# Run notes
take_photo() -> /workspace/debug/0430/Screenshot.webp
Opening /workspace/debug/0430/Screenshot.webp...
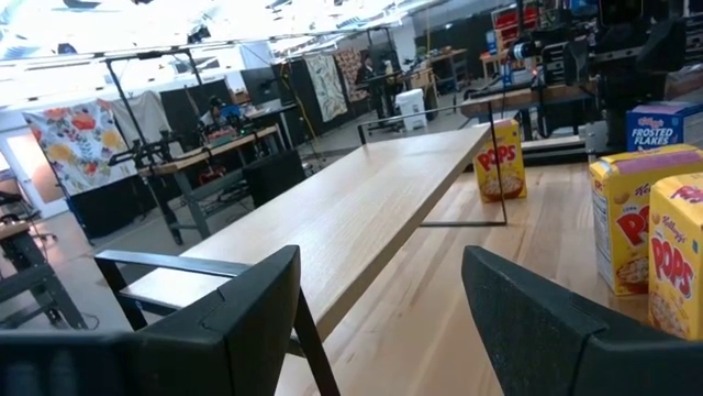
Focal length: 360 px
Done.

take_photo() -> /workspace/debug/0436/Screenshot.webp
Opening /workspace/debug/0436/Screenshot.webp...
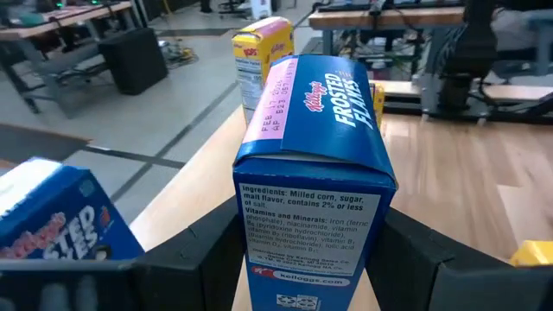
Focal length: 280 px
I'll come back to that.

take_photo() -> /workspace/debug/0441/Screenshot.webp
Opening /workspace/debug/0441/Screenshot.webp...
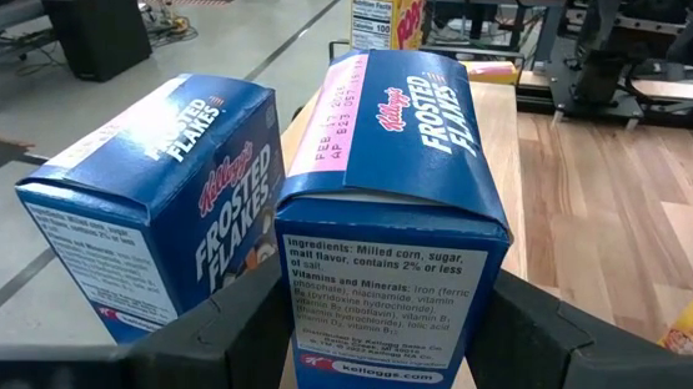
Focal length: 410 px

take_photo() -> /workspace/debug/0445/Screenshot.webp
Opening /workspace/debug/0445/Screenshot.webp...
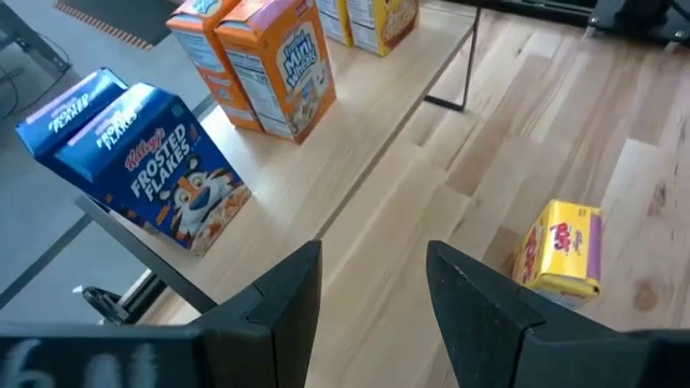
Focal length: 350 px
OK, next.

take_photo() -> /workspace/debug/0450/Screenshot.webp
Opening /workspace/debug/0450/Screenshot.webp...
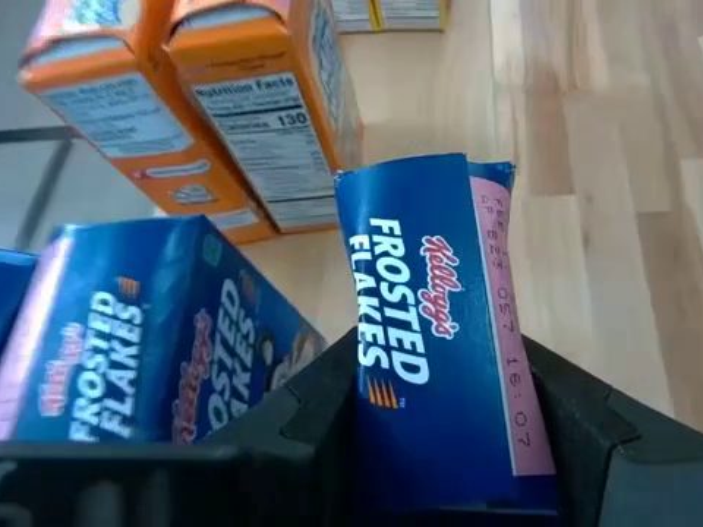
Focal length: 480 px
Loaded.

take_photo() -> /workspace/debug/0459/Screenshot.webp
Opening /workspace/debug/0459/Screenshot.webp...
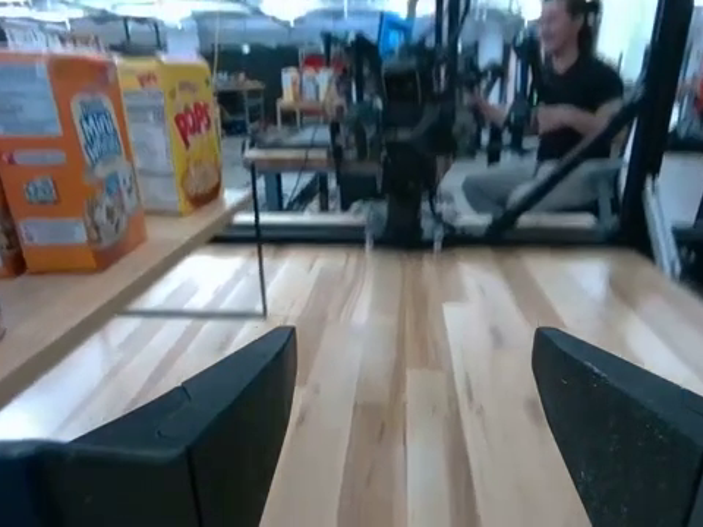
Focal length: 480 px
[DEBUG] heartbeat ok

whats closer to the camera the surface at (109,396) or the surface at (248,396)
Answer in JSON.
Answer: {"answer": "surface at (248,396)"}
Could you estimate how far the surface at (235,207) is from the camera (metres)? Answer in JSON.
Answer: {"answer_m": 0.45}
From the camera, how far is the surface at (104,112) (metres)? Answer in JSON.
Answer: {"answer_m": 0.30}
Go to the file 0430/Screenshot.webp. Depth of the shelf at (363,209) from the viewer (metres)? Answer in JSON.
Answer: {"answer_m": 0.30}
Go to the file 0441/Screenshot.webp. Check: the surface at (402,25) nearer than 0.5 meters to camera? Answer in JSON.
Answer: {"answer": true}
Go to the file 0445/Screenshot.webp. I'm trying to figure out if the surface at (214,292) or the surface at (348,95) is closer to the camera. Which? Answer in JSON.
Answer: {"answer": "surface at (214,292)"}
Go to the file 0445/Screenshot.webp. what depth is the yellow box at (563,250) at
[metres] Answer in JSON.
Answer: {"answer_m": 0.27}
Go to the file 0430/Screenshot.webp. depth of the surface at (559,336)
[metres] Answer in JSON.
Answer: {"answer_m": 0.06}
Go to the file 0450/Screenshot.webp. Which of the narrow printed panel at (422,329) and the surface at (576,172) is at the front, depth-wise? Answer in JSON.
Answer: {"answer": "narrow printed panel at (422,329)"}
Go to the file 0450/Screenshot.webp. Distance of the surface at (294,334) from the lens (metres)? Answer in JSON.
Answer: {"answer_m": 0.17}
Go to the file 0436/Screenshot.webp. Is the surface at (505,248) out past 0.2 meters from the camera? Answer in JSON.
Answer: {"answer": true}
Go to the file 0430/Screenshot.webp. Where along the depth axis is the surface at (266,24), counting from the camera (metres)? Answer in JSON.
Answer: {"answer_m": 4.04}
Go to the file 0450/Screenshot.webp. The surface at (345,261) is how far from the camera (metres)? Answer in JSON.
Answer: {"answer_m": 0.24}
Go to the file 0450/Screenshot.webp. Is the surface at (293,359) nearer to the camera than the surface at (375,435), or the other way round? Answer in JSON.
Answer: {"answer": "surface at (375,435)"}
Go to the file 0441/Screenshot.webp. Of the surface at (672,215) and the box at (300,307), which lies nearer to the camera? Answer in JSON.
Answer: {"answer": "box at (300,307)"}
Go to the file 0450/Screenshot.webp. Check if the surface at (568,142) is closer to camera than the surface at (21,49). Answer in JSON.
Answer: {"answer": true}
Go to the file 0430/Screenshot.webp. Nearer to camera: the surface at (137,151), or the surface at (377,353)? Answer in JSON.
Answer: {"answer": "surface at (377,353)"}
